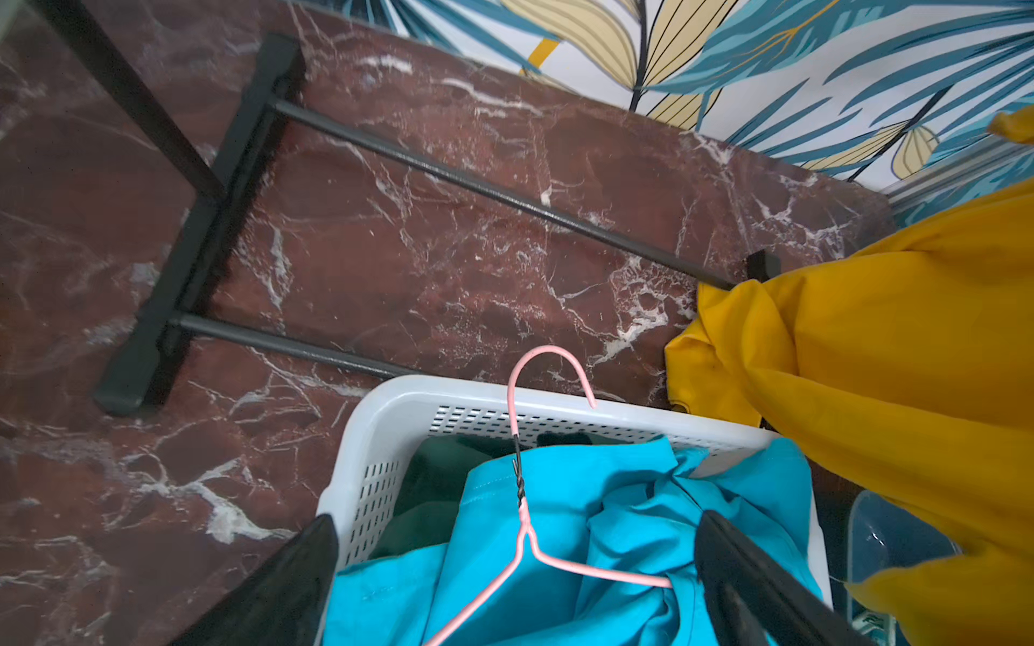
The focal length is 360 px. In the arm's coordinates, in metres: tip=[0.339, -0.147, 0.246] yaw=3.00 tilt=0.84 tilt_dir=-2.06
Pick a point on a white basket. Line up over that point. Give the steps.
White basket: at (414, 409)
Spot straight below the gripper: (425, 473)
Error right in the image ≈ -0.016 m
Error up in the image ≈ 0.039 m
Image right, in the arm's axes = (cos(yaw), sin(yaw)) = (cos(3.00), sin(3.00)) = (-0.990, 0.141)
Image up, in the arm's axes = (-sin(yaw), cos(yaw)) = (-0.141, -0.990)
Move = error right × image right + error up × image up = -0.016 × (-0.990, 0.141) + 0.039 × (-0.141, -0.990) = (0.010, -0.041) m
Target = tip + move = (0.339, -0.147) + (0.010, -0.041) = (0.349, -0.188) m
Distance to move = √(0.010² + (-0.041)²) = 0.042 m
Lined up before moving (within 0.02 m)? 0.042 ≥ 0.02, so no
